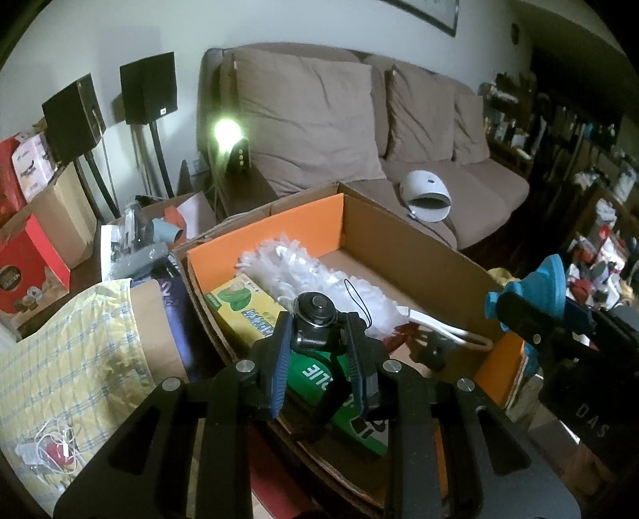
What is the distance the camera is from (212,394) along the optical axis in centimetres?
6.3

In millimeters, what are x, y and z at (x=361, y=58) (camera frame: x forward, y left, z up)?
(845, -202, 911)

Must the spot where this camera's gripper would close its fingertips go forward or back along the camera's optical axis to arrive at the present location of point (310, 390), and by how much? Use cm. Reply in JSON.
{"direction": "forward", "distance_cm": 4.7}

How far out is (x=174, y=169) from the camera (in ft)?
2.875

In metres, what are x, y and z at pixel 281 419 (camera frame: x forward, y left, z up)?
(0.117, 0.021, -0.093)

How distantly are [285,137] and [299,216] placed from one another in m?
0.489

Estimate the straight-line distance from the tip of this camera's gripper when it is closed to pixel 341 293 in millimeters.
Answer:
118

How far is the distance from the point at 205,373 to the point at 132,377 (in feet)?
0.282

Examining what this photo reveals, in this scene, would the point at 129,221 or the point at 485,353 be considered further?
the point at 129,221

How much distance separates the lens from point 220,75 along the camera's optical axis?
64.1 centimetres

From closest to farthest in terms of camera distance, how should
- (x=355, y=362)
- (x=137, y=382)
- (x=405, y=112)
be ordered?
(x=355, y=362) < (x=137, y=382) < (x=405, y=112)

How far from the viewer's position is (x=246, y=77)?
0.604 m

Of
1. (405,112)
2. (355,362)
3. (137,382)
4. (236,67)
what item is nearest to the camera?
(355,362)

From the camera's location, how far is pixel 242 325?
223 mm

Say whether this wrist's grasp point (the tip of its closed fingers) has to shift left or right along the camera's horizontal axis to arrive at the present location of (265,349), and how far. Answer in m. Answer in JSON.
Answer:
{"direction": "left", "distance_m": 0.021}

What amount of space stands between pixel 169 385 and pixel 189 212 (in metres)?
0.677

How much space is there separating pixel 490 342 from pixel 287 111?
776 mm

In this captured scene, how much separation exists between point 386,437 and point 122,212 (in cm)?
116.5

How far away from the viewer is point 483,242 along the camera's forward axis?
1336 millimetres

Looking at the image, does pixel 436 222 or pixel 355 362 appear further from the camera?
pixel 436 222

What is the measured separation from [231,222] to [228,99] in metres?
0.664

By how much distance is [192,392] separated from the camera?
6.7 cm

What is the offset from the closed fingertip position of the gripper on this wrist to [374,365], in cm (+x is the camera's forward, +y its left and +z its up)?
(-5.0, -2.1, -0.4)

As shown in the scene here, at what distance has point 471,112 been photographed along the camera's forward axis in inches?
46.23

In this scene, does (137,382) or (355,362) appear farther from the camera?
(137,382)

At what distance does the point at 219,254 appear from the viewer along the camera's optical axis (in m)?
0.262

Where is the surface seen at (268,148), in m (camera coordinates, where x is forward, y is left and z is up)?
(0.682, 0.147, 0.326)
